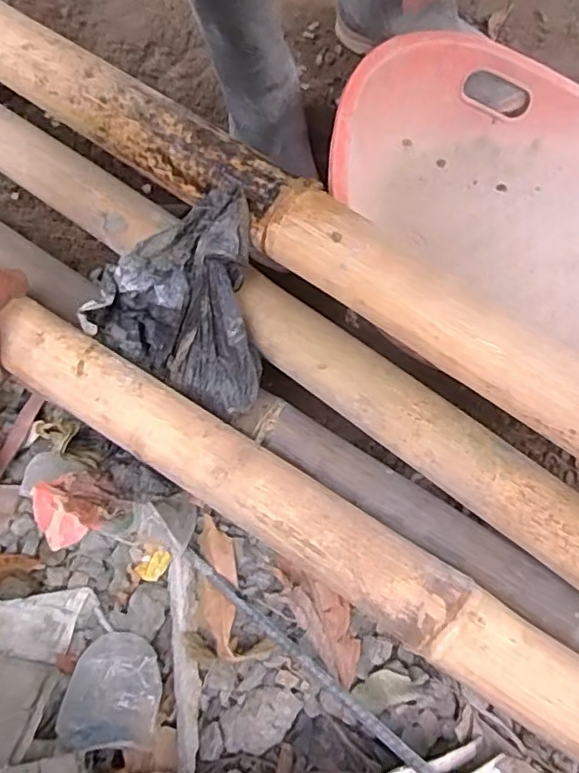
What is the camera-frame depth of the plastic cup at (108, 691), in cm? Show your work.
Edges: (111, 631), (111, 748)
Physical size parallel to the image plane: about 9.7 cm
Size in the image = 748 - 631 = 117 px
Focal length: about 600 px
Depth = focal length * physical size / size in the image = 600 * 9.7 / 117 = 49.7 cm
